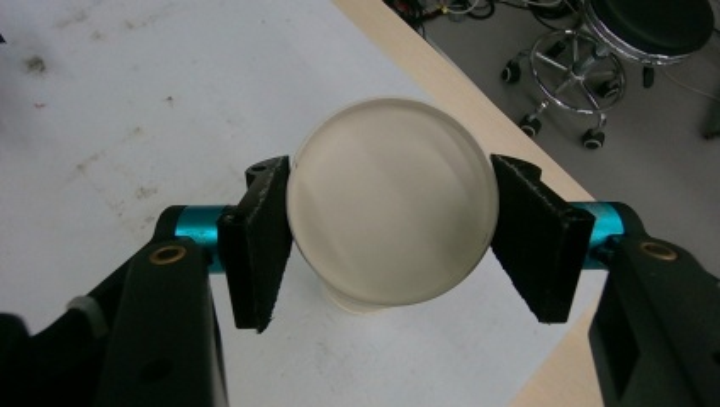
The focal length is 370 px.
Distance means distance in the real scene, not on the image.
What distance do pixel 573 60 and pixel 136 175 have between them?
1.28 metres

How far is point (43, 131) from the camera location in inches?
15.78

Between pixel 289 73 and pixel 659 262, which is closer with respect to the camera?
pixel 659 262

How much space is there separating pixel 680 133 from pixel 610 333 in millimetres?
1647

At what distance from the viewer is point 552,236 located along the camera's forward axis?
7.8 centimetres

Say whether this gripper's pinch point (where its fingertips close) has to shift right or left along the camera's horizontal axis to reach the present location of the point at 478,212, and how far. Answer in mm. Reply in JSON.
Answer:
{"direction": "right", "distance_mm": 22}

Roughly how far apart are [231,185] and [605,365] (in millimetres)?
383

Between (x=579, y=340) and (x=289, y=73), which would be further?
(x=289, y=73)

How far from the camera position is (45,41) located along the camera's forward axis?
436 millimetres

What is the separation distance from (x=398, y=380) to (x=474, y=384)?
0.07 meters

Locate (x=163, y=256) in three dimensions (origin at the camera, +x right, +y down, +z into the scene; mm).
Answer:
(-37, 10, 70)

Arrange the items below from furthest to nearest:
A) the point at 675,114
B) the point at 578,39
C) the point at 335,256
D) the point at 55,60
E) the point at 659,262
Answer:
the point at 675,114 → the point at 578,39 → the point at 55,60 → the point at 335,256 → the point at 659,262

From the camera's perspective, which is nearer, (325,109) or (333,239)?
(333,239)

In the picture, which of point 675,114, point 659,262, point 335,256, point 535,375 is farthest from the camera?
point 675,114

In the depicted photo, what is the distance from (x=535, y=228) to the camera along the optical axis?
0.277ft

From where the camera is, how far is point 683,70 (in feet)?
4.51

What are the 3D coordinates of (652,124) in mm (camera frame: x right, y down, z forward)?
(1029, -275, 1284)

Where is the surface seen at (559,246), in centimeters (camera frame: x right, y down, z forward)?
(4.2, 0.9, 7.6)

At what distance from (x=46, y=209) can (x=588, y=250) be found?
47.3cm

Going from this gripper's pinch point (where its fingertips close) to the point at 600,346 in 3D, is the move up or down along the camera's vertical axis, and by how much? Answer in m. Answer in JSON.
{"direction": "down", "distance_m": 0.022}

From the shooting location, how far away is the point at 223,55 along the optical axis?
1.486 feet

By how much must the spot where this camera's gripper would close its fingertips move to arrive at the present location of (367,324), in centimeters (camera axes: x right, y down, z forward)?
(-0.1, 11.5, 25.5)

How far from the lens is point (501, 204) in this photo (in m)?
0.10

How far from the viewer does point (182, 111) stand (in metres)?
0.42

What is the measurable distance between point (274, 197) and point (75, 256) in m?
0.38

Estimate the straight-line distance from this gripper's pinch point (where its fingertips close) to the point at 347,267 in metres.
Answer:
0.02

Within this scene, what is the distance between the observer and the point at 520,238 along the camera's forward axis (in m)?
0.09
